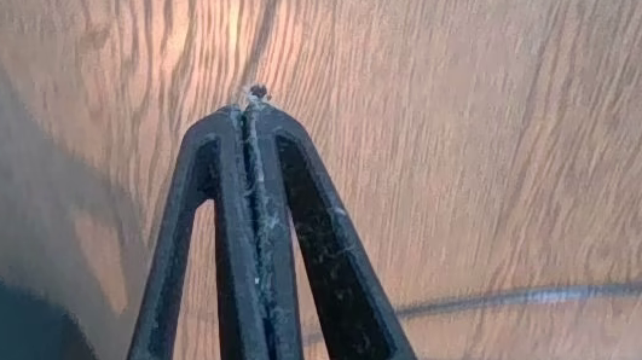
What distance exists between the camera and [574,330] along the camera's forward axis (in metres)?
0.643

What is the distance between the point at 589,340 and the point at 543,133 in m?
0.218

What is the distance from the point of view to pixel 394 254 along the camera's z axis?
566mm

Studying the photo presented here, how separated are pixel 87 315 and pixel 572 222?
353 millimetres

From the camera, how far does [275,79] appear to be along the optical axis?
0.464 metres

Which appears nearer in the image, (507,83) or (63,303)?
(507,83)

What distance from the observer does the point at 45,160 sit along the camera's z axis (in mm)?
480

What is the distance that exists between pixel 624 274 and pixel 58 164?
0.411 meters

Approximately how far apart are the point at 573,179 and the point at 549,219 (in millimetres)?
35

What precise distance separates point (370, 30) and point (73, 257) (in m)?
0.261

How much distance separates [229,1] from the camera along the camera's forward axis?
1.407 feet

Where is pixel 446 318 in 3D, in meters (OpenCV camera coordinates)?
(0.091, 0.105, 0.617)

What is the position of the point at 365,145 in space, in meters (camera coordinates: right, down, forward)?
(0.025, -0.021, 0.503)

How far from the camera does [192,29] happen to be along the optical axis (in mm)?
437

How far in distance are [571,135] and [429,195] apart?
9.2 cm

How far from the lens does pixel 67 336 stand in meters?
0.503

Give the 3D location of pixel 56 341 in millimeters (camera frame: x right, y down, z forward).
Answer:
(-172, 106, 486)

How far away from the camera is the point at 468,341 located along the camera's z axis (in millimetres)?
637

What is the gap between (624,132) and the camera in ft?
1.710
